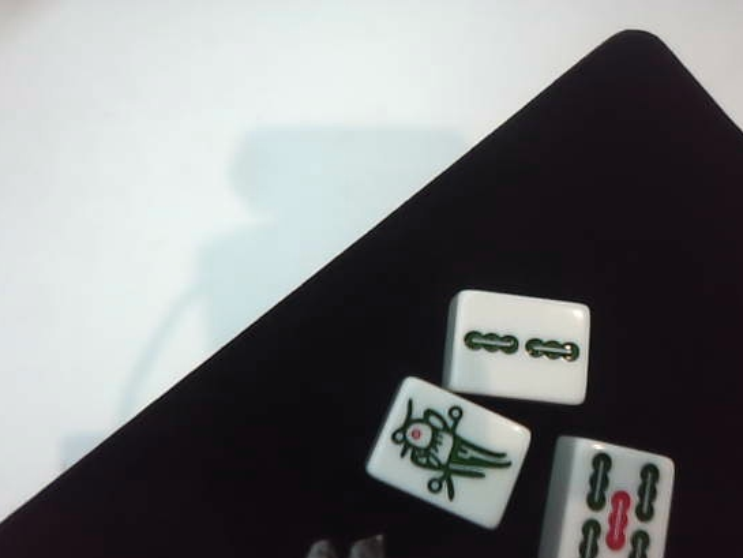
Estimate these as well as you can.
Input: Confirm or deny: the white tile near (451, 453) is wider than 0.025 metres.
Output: yes
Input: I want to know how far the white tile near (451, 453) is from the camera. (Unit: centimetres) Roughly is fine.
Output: 19
